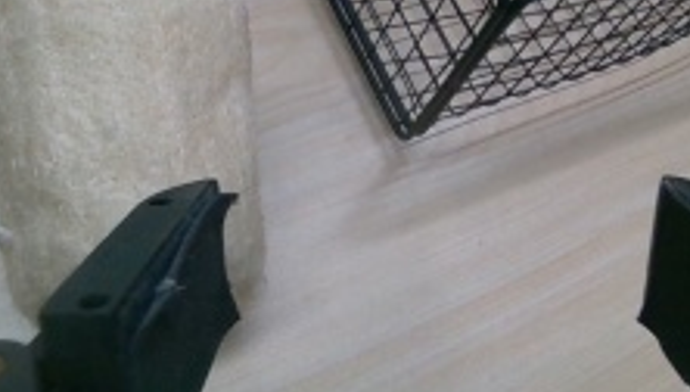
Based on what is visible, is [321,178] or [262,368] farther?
[321,178]

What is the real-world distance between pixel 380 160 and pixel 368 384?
0.234ft

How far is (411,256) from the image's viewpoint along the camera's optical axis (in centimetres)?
21.3

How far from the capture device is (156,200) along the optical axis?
0.094 metres

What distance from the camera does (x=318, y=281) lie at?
7.97 inches

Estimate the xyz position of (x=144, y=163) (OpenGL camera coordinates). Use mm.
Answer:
(-41, 7, -140)

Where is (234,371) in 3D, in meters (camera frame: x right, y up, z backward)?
(-0.030, -0.048, -0.188)

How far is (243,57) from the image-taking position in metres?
0.172

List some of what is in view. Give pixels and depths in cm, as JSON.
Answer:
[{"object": "block", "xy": [110, 101], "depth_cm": 14.2}]

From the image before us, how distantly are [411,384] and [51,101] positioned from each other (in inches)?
4.86

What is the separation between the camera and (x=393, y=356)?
0.200m

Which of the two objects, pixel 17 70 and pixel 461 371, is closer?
pixel 17 70

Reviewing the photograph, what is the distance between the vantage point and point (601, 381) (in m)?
0.212

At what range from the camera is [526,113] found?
0.243 metres

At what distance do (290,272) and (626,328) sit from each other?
4.46 inches

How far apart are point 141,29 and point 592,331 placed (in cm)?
16.4

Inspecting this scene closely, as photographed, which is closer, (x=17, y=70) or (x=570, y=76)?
(x=17, y=70)

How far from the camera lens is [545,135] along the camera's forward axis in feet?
0.793
